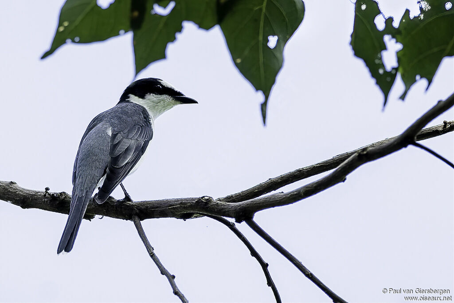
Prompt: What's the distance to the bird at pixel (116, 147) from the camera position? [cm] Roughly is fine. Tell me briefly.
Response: In camera coordinates, the bird at pixel (116, 147) has a depth of 54 cm.

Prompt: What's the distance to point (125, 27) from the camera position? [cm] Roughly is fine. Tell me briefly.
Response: In camera coordinates, point (125, 27) has a depth of 27 cm.

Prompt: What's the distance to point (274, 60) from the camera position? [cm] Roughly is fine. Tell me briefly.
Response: In camera coordinates, point (274, 60) has a depth of 28 cm.

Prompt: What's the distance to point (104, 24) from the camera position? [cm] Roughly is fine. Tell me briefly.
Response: In camera coordinates, point (104, 24) has a depth of 27 cm.

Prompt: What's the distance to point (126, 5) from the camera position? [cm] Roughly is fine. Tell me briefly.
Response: In camera coordinates, point (126, 5) has a depth of 27 cm.

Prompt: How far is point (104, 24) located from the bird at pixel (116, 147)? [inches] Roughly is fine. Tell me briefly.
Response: The direct distance between point (104, 24) and the bird at pixel (116, 147) works out to 11 in.

